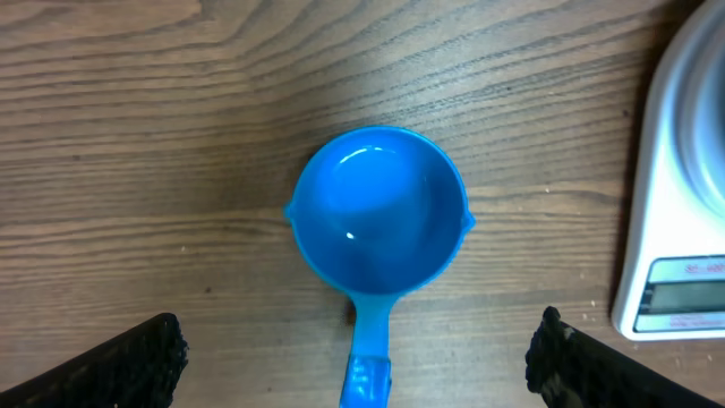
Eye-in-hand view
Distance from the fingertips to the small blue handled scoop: 13.6 cm.
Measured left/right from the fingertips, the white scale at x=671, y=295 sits 19.2 cm to the right.
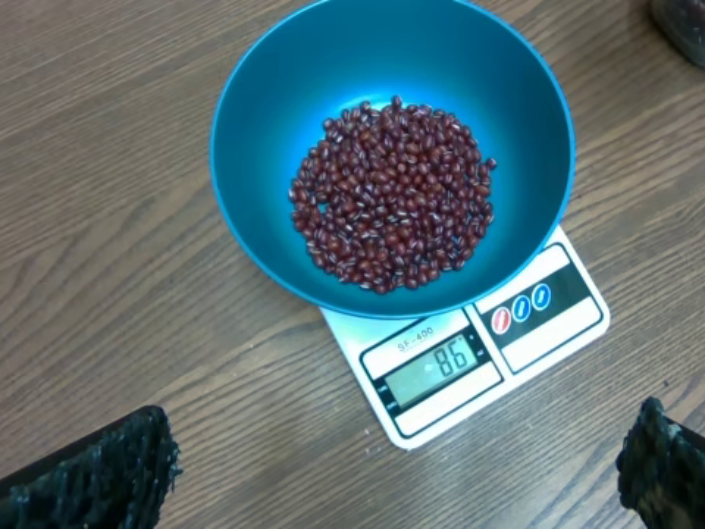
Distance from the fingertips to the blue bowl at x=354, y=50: 23.3 cm.
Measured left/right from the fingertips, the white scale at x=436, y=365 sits 1.8 cm to the right.
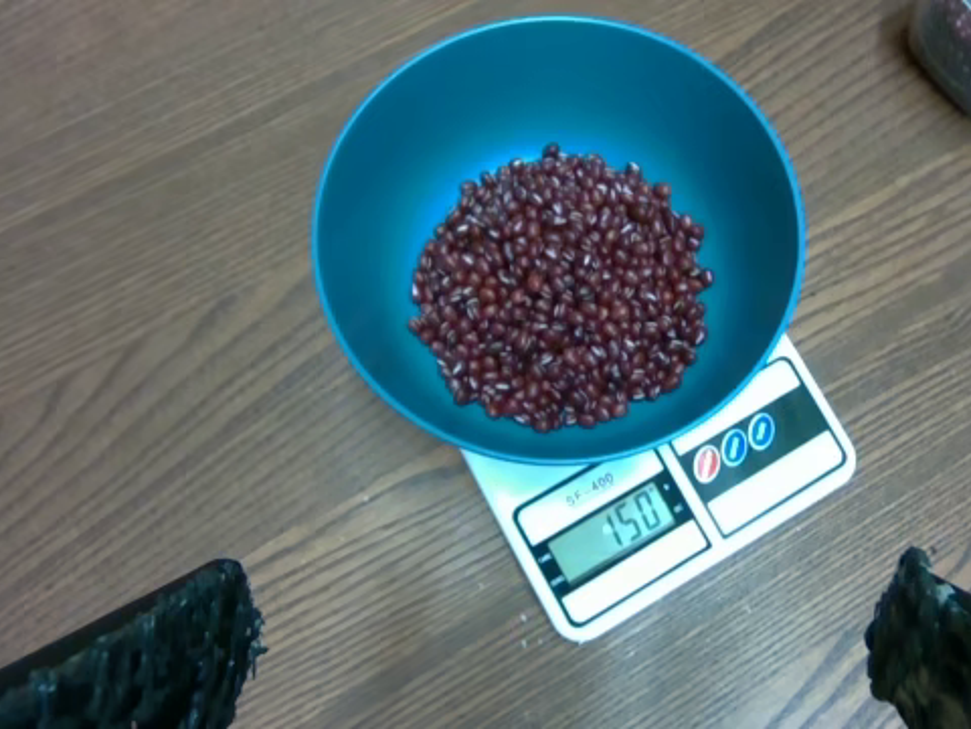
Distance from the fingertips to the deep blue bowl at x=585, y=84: 23.1 cm.
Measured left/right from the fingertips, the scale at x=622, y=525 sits 2.0 cm to the right.
